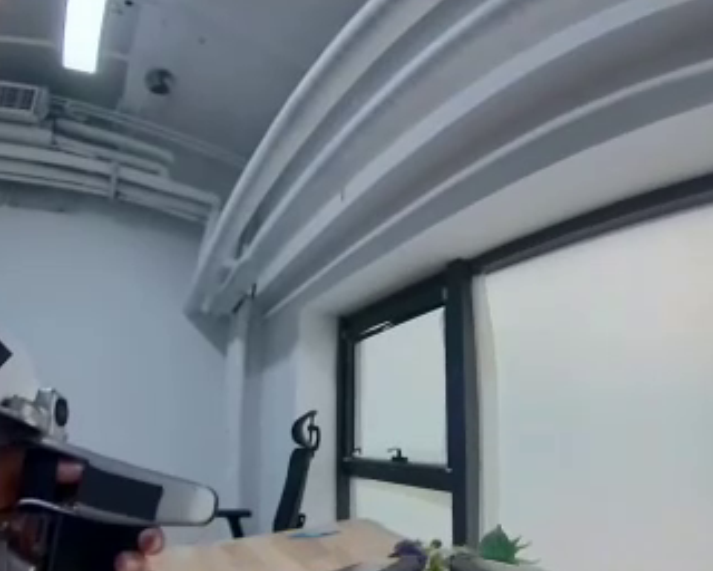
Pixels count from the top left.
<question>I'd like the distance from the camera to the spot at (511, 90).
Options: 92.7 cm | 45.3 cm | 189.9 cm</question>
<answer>92.7 cm</answer>
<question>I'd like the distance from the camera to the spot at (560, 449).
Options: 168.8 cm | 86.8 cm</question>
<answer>86.8 cm</answer>
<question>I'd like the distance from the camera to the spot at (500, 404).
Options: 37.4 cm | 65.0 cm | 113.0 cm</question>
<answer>113.0 cm</answer>
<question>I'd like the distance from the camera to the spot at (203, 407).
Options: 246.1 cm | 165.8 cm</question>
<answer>246.1 cm</answer>
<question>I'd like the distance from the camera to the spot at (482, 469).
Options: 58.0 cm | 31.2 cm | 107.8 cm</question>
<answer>107.8 cm</answer>
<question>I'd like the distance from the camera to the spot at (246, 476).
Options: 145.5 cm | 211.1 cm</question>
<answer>211.1 cm</answer>
